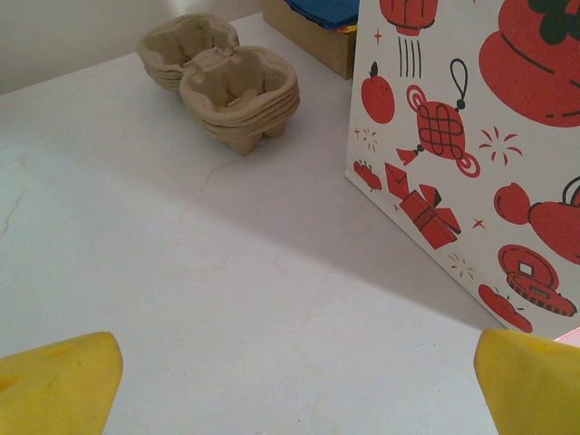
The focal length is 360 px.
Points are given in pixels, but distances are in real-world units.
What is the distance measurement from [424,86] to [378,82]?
0.041m

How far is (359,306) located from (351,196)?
0.109 metres

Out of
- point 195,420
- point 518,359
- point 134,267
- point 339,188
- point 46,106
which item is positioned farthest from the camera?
point 46,106

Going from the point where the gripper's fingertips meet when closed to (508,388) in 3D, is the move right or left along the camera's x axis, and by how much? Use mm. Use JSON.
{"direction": "right", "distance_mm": 48}

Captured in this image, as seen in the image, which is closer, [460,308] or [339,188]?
[460,308]

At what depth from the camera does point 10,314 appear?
0.302m

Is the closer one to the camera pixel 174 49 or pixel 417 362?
pixel 417 362

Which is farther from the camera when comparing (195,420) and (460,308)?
(460,308)

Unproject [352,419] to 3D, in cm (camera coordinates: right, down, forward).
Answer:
(4.1, 13.5, 23.6)

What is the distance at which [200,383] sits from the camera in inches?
10.11

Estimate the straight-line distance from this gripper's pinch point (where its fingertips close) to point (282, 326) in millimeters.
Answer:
189

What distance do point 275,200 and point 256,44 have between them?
0.941 feet

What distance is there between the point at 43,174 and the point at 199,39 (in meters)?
0.242

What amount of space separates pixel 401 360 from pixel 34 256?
338mm

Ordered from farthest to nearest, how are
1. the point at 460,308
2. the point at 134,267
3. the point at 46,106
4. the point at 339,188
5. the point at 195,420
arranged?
1. the point at 46,106
2. the point at 339,188
3. the point at 134,267
4. the point at 460,308
5. the point at 195,420

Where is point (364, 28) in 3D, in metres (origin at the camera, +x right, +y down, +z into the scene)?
(0.047, -0.120, 0.224)

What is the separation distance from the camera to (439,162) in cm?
22.7

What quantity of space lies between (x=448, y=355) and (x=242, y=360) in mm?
149

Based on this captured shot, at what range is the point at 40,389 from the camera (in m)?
0.067

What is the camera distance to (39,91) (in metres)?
0.495

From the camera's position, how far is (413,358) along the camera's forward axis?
254 mm

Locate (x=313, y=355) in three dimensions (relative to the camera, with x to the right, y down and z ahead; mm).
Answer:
(17, 102, 261)

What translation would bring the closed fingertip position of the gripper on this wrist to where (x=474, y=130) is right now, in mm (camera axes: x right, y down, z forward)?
(97, -81, 97)

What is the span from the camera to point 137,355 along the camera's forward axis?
272 millimetres

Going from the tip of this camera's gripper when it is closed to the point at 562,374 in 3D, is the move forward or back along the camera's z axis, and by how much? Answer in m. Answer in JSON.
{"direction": "back", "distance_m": 0.027}

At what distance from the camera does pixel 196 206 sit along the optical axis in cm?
35.2

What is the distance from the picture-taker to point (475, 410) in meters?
0.232
